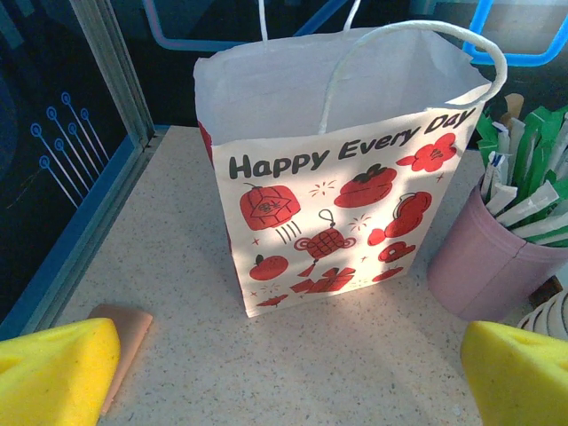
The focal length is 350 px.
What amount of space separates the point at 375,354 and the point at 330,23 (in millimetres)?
449

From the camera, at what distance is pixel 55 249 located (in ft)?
1.619

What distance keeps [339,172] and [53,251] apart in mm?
449

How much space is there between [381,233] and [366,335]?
13.0 centimetres

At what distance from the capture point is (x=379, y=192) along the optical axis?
30.0 centimetres

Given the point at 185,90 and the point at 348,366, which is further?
the point at 185,90

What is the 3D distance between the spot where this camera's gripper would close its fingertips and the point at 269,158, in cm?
14.5

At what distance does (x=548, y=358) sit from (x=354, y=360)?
336 millimetres

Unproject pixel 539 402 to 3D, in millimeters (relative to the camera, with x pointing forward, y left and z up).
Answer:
(66, -49, -37)

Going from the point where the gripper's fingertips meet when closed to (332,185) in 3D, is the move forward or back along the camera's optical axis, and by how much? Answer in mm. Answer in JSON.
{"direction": "forward", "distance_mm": 175}

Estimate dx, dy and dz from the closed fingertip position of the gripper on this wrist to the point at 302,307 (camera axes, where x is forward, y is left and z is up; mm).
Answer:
(325, -21, -81)

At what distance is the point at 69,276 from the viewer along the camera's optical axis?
46.2cm

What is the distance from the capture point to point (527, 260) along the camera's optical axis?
30.1 centimetres

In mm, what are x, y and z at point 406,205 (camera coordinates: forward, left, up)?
(326, -116, 7)

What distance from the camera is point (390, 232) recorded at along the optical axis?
0.350m

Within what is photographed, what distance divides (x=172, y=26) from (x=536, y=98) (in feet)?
1.908

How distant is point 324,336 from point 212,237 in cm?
20.3

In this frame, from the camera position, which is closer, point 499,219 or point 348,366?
point 499,219

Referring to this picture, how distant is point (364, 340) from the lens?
0.391 meters

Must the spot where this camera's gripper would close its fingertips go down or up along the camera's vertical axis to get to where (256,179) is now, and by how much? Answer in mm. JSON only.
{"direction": "up", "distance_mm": 56}

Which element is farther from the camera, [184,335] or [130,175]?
[130,175]

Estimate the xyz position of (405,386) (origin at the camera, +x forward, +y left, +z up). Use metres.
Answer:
(0.359, -0.127, -0.182)

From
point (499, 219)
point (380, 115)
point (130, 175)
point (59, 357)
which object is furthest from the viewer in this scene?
point (130, 175)

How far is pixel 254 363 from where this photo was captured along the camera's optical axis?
37.7 centimetres

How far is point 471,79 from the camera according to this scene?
0.256m

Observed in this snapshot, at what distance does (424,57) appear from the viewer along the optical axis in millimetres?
315

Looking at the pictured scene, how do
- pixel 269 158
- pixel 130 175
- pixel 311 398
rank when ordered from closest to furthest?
1. pixel 269 158
2. pixel 311 398
3. pixel 130 175
